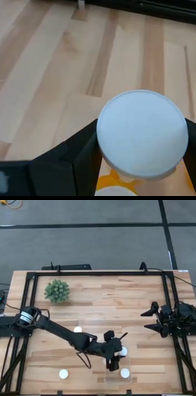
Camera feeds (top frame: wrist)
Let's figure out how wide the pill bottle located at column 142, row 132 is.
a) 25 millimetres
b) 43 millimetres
b)
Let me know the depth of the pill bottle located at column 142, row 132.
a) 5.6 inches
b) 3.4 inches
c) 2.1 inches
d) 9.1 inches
b)
